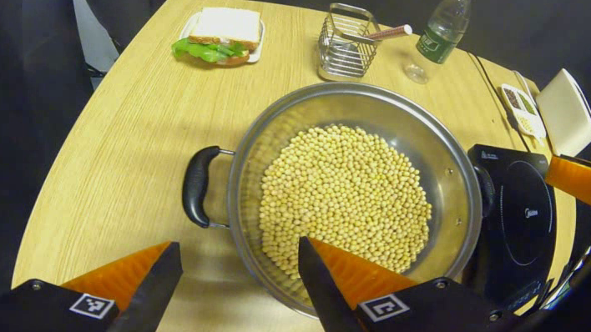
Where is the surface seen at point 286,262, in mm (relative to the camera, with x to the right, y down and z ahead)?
(-4, 109, 251)

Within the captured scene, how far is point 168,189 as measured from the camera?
0.26 metres

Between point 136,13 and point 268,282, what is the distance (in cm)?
79.3

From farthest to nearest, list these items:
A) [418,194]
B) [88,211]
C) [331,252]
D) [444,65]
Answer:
1. [444,65]
2. [418,194]
3. [88,211]
4. [331,252]

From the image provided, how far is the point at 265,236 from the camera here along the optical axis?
0.26m

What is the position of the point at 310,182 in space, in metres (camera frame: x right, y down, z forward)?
(0.018, 0.021, 0.303)

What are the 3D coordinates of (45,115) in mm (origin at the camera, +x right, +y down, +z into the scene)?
(-648, -120, 461)

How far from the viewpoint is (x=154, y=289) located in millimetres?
100

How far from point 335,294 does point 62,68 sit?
0.77 meters

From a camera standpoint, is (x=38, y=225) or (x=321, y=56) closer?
(x=38, y=225)

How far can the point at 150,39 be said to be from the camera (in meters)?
0.36

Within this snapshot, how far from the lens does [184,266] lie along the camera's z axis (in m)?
0.23

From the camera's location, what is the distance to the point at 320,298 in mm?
115

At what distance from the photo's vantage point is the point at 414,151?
1.086ft

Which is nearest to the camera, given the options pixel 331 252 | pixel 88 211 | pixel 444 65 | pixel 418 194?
pixel 331 252

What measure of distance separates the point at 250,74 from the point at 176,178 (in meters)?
0.21

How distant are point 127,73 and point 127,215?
0.24 m

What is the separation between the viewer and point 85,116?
0.876 feet

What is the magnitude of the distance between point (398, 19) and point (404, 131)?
1.446 feet

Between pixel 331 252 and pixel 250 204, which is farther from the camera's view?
pixel 250 204

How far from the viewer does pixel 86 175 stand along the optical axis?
0.24 metres

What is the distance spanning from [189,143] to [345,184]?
0.627 ft

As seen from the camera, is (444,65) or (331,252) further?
(444,65)
